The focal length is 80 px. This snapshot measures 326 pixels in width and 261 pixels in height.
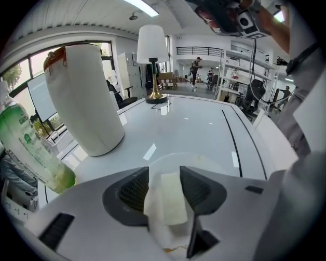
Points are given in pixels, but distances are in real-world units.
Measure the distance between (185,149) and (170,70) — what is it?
6902 mm

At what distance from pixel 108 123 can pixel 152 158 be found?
12.0 centimetres

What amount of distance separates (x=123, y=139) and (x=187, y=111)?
0.864ft

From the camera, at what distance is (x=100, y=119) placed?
0.129 metres

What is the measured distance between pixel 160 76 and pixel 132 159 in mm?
4320

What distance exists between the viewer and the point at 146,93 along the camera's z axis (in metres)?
3.604

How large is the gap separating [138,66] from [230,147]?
3.661m

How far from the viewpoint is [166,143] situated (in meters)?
0.185

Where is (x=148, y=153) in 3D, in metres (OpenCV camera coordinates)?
(-0.032, 0.050, 0.164)

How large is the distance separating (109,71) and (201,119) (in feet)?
9.344

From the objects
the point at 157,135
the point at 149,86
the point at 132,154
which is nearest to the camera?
the point at 132,154

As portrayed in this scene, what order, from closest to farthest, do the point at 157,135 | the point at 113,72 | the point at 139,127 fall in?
the point at 157,135, the point at 139,127, the point at 113,72

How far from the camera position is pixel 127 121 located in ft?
0.903

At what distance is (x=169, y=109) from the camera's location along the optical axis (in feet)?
1.108

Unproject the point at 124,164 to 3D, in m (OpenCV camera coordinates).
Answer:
(-0.078, 0.070, 0.144)

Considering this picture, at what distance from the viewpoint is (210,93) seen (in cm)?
320.0

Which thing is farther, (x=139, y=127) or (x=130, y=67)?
(x=130, y=67)

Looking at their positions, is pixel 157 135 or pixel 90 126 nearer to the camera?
pixel 90 126

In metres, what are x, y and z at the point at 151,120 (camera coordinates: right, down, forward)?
(-0.041, -0.036, 0.272)

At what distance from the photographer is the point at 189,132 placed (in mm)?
211

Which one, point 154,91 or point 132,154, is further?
point 154,91

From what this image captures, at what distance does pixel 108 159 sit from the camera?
0.151 m

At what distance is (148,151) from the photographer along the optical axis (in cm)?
16.9
